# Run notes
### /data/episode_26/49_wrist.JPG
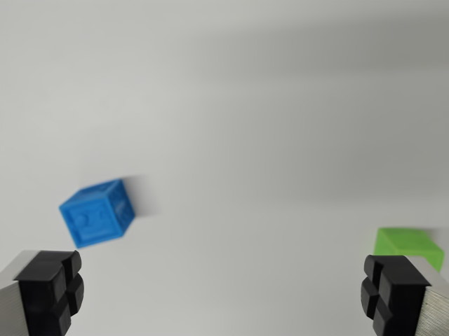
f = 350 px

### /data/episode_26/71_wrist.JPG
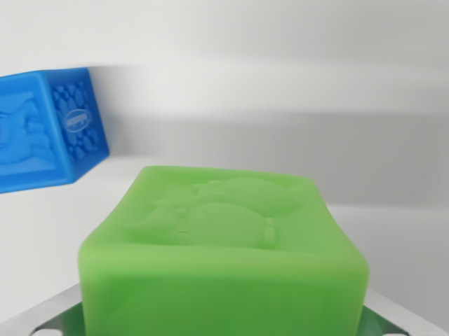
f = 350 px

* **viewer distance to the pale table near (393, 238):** 231 millimeters.
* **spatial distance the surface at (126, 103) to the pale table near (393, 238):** 187 millimeters.
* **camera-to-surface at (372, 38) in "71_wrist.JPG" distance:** 196 millimeters.
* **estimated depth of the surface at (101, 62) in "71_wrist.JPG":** 202 millimeters.
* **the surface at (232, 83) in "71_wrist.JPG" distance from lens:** 204 millimeters.
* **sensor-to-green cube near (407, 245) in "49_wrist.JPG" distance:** 391 millimeters.
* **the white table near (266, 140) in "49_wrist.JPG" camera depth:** 408 millimeters.
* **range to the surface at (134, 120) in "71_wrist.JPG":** 211 millimeters.
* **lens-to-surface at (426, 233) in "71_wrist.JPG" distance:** 230 millimeters.
